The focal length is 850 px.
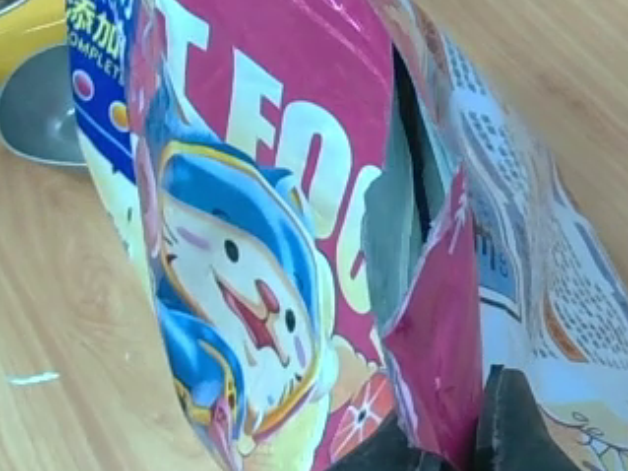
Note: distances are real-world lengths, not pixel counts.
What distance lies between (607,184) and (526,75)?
8.7cm

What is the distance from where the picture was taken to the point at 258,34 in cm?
17.2

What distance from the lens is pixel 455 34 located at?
51.3cm

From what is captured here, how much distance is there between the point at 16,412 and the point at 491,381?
417 mm

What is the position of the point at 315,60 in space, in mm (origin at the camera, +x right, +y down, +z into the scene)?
(1, -32, 160)

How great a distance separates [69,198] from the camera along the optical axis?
54.9 centimetres

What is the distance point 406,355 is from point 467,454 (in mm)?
15

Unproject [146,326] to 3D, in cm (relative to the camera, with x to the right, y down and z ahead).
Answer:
(-8.9, 5.1, 49.3)

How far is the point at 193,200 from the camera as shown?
224 millimetres

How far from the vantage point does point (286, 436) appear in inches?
8.42

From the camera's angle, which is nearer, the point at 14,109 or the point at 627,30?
the point at 627,30

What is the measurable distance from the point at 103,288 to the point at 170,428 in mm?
97

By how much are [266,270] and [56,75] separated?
1.263 ft

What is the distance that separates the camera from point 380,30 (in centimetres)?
14.1

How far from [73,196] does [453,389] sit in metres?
0.465

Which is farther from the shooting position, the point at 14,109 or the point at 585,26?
the point at 14,109

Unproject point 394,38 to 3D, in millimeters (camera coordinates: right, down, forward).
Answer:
(14, -32, 139)

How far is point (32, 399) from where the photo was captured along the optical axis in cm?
49.6

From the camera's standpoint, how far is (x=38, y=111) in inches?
21.82

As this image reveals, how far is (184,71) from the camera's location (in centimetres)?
19.9
